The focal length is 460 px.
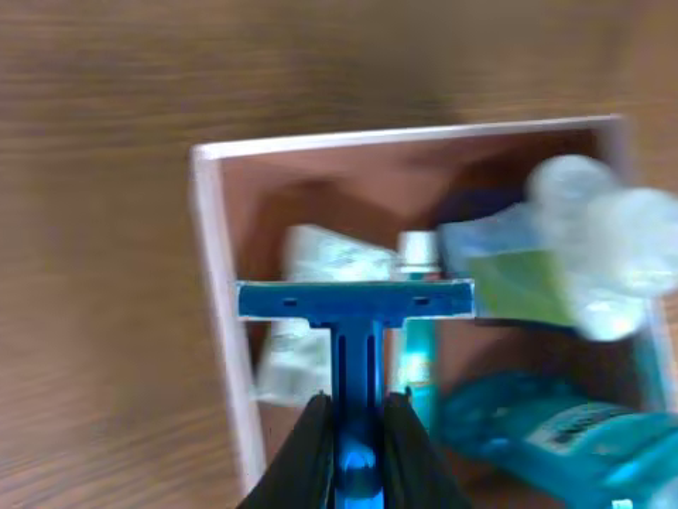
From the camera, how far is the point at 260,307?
0.08 meters

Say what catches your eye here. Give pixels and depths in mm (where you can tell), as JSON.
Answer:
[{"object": "clear bottle", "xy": [616, 242]}, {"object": "blue razor", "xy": [355, 300], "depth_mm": 83}, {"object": "teal bottle", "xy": [574, 433], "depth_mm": 191}, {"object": "packet", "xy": [326, 258], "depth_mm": 225}]

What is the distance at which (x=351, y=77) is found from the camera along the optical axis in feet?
0.89

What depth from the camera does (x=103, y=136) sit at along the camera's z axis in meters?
0.23

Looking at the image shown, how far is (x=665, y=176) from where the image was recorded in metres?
0.34

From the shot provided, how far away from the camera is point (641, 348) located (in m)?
0.21

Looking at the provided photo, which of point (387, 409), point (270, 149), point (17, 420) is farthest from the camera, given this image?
point (17, 420)

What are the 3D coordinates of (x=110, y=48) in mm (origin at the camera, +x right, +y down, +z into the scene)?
(-113, -102, 232)

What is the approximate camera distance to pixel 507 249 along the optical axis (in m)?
0.21

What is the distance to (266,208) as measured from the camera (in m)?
0.25

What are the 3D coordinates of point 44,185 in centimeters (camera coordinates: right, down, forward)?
(-13.7, -3.2, 21.9)

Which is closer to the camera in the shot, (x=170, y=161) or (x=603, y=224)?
(x=603, y=224)

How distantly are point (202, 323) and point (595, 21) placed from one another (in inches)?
13.77

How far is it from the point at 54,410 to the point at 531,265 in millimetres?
225

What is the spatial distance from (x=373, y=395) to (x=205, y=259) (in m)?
0.17

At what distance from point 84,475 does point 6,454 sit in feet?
0.11

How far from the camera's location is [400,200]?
10.68 inches

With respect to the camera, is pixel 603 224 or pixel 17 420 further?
pixel 17 420
